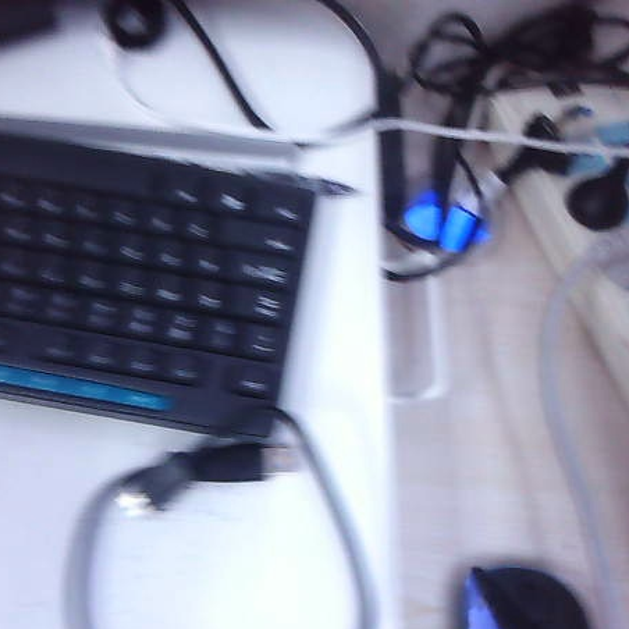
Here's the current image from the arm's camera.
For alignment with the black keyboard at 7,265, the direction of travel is left.
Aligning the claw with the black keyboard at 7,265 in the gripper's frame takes 126 mm to the left and 49 mm down.
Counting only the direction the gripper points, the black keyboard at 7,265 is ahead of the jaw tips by 209 mm.
